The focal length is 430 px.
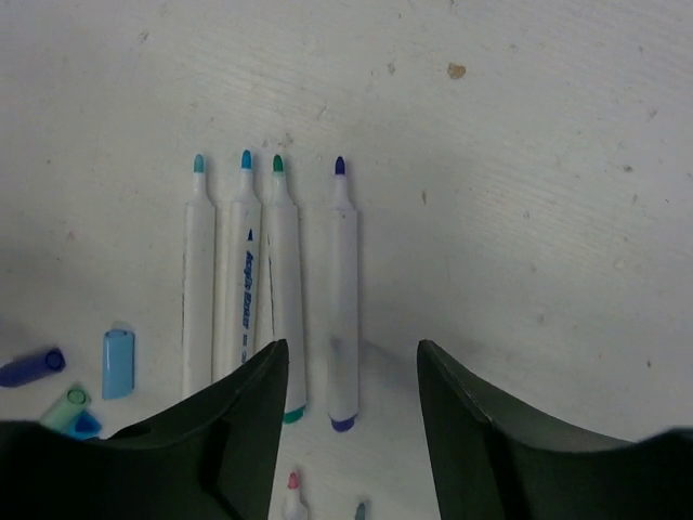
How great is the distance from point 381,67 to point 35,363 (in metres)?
0.210

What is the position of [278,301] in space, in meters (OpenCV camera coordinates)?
(-0.032, 0.015, 0.181)

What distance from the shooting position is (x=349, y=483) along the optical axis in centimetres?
19.4

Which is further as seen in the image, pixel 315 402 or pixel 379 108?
pixel 315 402

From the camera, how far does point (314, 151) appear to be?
172mm

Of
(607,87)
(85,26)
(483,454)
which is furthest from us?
(85,26)

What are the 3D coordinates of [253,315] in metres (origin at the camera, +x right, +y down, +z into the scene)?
(-0.044, 0.021, 0.185)

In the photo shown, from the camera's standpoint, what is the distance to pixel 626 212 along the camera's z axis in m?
0.157

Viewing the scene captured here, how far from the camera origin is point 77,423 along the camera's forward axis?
207 mm

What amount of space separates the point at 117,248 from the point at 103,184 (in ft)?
0.095

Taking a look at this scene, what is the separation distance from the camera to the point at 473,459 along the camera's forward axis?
0.272 ft

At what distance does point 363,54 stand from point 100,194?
13.0cm

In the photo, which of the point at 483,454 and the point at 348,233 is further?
the point at 348,233

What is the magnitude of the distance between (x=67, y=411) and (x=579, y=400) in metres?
0.236

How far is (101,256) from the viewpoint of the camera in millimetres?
195

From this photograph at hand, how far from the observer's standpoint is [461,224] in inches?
6.58

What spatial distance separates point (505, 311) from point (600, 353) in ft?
0.133

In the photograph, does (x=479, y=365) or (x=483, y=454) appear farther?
(x=479, y=365)

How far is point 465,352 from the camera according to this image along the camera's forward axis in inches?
6.89

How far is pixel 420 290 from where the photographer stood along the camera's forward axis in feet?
0.571

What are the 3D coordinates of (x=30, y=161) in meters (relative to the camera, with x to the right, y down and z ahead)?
(-0.149, -0.048, 0.193)

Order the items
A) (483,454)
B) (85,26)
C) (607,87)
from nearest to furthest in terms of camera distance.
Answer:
(483,454) → (607,87) → (85,26)

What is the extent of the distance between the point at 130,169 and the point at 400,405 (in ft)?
0.513
